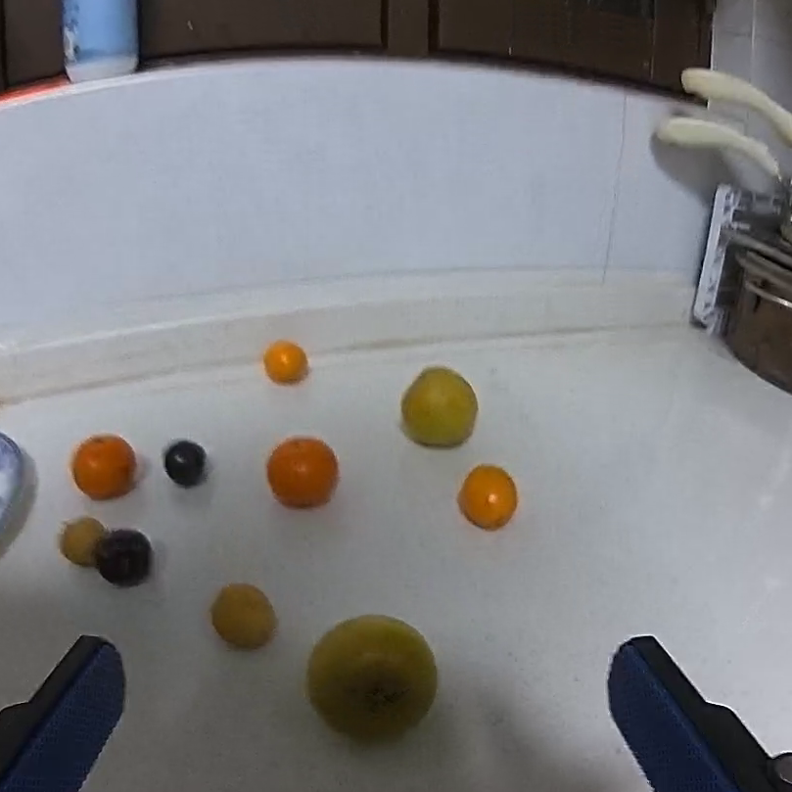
Along the image's vertical axis, the large yellow-green citrus is displaced from the small yellowish-brown fruit at (x=81, y=540) in this direction: down.
If the robot picked up the small yellowish-brown fruit at (x=81, y=540), it would carry it to the large yellow-green citrus by moving it to the right in the frame.
